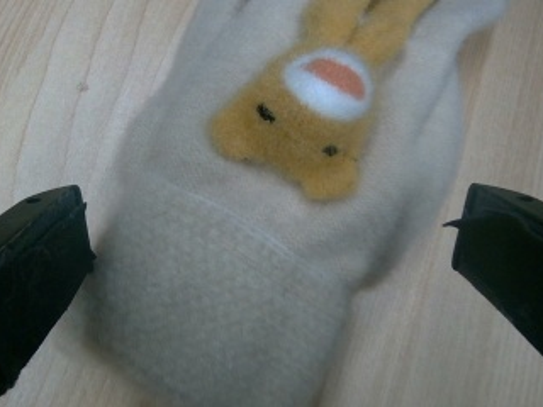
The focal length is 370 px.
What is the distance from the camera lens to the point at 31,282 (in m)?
0.063

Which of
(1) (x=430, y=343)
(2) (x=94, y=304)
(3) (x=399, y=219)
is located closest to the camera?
(2) (x=94, y=304)

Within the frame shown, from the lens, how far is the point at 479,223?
8.2 cm

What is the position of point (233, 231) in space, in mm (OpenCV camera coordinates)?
(-10, 7, 92)

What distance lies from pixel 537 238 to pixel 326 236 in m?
0.043

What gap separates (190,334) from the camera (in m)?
0.087

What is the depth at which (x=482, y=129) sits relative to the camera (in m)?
0.161

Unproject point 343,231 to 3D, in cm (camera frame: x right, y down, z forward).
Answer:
(1.9, 0.7, 9.8)

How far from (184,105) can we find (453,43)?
93 mm

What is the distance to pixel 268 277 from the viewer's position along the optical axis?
0.091 metres

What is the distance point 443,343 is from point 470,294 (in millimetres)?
22

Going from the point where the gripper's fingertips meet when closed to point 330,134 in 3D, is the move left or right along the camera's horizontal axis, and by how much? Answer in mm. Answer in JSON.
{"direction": "right", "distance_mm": 17}

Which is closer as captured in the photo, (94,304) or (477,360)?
(94,304)

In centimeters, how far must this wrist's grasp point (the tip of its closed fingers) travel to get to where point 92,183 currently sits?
6.7

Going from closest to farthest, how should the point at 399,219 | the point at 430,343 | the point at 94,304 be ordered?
the point at 94,304 < the point at 399,219 < the point at 430,343

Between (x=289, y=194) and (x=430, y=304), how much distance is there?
0.265 feet

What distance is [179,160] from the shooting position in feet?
0.315

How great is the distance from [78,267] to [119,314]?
0.019 meters

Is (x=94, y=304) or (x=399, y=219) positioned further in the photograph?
(x=399, y=219)

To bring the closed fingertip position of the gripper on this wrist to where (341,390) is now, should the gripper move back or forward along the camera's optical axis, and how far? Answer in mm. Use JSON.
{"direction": "forward", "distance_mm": 21}

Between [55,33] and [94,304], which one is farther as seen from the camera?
[55,33]

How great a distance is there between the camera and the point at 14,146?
0.426ft

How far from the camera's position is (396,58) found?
0.117 meters

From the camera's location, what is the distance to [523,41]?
17.6 centimetres

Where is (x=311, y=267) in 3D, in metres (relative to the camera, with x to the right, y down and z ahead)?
(0.010, 0.016, 0.095)

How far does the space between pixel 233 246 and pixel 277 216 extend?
14 millimetres

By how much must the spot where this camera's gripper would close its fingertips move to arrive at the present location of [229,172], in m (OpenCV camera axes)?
(-0.008, -0.004, -0.013)
